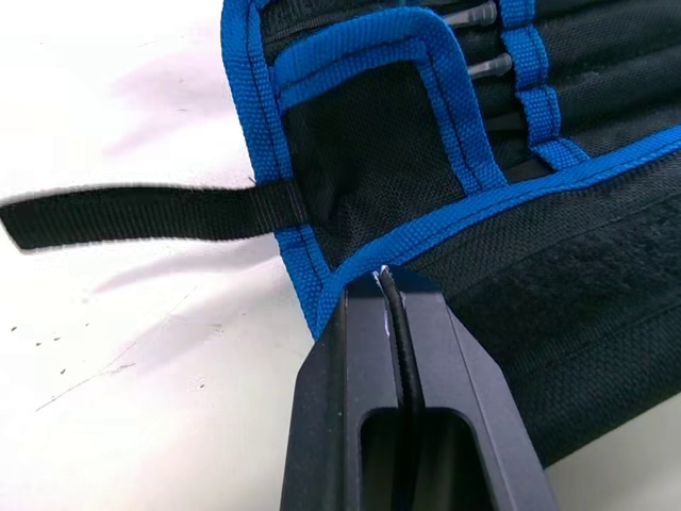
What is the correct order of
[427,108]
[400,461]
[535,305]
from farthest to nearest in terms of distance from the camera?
[427,108], [535,305], [400,461]

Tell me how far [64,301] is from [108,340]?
23mm

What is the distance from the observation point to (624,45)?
5.45 inches

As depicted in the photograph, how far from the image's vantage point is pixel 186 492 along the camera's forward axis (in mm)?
100

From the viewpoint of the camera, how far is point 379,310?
7.4cm

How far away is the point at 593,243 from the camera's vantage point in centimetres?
10.1

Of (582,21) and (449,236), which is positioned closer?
(449,236)

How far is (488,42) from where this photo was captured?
0.128m

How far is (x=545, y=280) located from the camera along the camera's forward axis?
97 mm

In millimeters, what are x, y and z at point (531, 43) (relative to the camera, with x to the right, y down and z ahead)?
(59, -66, 128)

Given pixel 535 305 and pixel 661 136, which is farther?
pixel 661 136

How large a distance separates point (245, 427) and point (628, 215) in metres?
0.112

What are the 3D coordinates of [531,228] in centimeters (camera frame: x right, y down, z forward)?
(4.7, -0.7, 10.4)

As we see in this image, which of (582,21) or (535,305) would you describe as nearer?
(535,305)

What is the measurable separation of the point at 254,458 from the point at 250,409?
12mm

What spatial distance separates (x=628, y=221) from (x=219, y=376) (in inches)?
4.52

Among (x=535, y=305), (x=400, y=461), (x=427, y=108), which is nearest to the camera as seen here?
(x=400, y=461)

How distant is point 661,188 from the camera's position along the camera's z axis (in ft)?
0.364

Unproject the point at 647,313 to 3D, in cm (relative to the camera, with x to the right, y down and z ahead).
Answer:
(6.8, 1.3, 9.2)

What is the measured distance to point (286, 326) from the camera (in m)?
0.121

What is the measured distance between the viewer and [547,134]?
0.423 feet

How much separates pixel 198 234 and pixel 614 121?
13.8 centimetres
